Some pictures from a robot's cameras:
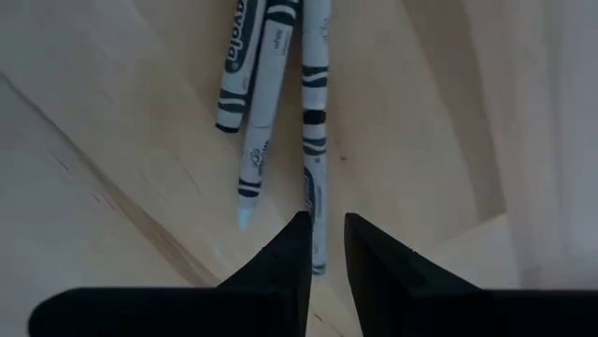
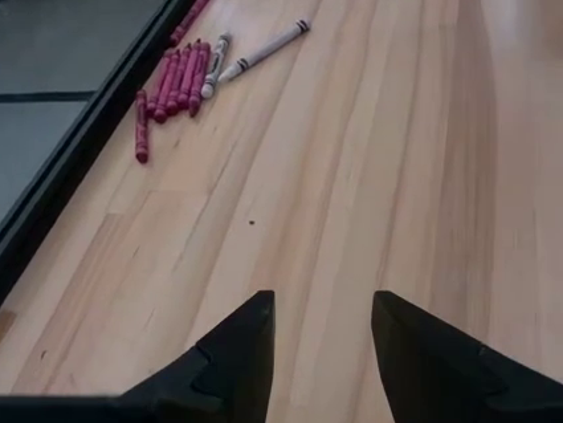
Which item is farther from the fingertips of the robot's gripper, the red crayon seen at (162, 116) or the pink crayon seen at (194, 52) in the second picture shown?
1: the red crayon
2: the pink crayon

2: the pink crayon

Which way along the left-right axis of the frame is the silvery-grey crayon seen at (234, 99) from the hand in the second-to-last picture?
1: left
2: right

1: left

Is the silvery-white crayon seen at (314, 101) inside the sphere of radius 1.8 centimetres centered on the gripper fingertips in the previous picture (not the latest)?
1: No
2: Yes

1: No

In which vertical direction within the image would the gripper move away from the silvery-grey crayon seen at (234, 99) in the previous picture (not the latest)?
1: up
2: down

2: down

